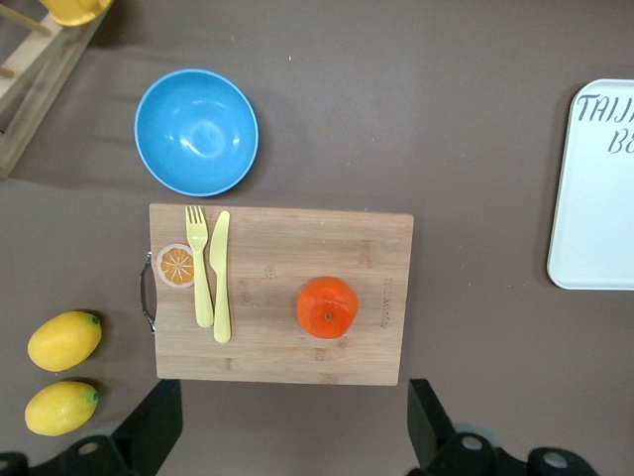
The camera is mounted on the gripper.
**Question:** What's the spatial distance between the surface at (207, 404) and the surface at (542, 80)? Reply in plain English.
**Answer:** I'd say 607 mm.

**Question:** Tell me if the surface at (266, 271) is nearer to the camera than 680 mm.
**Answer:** Yes.

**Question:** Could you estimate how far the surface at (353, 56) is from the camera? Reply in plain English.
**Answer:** Approximately 450 mm.

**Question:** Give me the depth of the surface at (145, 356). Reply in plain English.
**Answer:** 521 mm or so.

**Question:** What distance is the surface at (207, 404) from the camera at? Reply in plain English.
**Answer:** Depth: 537 mm.

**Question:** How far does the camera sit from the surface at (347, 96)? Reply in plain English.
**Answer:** Roughly 459 mm.

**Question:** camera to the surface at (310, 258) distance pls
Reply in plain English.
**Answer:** It's about 489 mm away.

